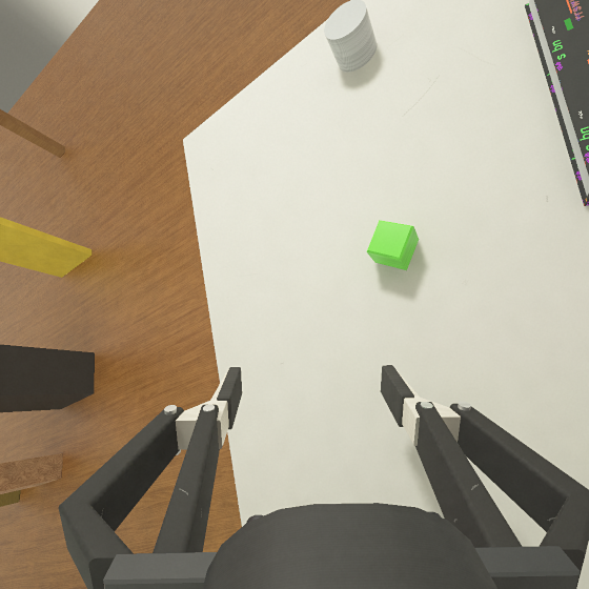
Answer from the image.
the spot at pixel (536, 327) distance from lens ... 6.5 inches
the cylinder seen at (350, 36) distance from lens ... 9.6 inches
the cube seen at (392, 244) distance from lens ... 7.6 inches
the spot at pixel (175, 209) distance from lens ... 67.3 inches
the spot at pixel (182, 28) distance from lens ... 86.7 inches
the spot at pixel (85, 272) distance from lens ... 79.5 inches
